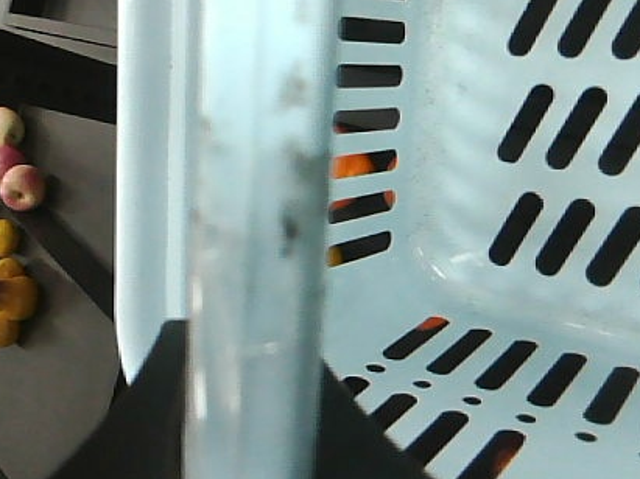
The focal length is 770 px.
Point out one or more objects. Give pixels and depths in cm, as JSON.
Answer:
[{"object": "basket", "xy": [452, 226], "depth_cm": 30.7}]

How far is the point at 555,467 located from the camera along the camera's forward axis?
22.7 cm

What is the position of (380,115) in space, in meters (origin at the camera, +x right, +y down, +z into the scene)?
(0.023, -0.046, 0.290)

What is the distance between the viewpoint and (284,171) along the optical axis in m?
0.08

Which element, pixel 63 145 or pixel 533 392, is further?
pixel 63 145

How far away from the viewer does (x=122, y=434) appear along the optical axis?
0.271ft

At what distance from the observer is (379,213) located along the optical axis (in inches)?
11.64

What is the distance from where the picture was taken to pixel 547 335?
11.49 inches

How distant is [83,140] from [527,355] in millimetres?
1128

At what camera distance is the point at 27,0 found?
141.8cm

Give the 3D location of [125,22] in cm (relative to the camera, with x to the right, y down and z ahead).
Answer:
(-5.9, -6.6, 22.6)

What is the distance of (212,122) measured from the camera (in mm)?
77

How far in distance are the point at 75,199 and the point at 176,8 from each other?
3.642 ft

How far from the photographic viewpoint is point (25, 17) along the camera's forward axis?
1.35m

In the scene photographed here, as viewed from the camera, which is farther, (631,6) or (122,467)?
(631,6)

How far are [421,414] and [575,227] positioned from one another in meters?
0.10

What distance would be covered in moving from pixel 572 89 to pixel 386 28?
7.0 centimetres

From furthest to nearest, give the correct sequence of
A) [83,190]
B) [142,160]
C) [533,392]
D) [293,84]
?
[83,190], [533,392], [142,160], [293,84]
